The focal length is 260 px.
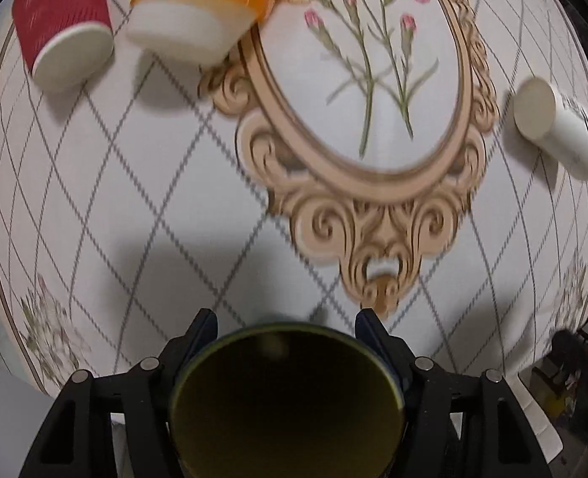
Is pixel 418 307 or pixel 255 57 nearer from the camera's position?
pixel 255 57

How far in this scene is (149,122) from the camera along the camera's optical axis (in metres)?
0.13

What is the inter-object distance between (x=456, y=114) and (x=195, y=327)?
19.7cm

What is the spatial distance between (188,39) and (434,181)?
0.519 feet

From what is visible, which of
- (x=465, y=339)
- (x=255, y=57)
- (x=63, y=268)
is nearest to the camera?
(x=255, y=57)

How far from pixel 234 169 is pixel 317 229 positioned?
2.33 inches

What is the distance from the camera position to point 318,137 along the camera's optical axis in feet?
0.45

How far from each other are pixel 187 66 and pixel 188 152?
0.191 feet

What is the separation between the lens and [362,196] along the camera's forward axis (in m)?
0.15

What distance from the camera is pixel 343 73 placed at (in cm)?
12.9

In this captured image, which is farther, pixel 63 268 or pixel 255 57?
pixel 63 268

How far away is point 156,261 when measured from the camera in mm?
150

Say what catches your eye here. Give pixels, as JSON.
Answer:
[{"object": "dark cup", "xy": [287, 412]}, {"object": "orange cup", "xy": [204, 5]}, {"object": "red cup", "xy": [62, 30]}, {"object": "white cup", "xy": [560, 127]}]

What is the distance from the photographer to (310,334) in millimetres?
70

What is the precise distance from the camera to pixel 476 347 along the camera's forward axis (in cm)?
17.8

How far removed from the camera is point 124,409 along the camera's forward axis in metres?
0.05

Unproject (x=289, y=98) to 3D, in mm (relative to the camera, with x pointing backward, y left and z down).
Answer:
(-132, 2, -80)

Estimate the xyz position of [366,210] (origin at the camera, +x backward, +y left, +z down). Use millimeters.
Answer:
(-148, -43, -17)
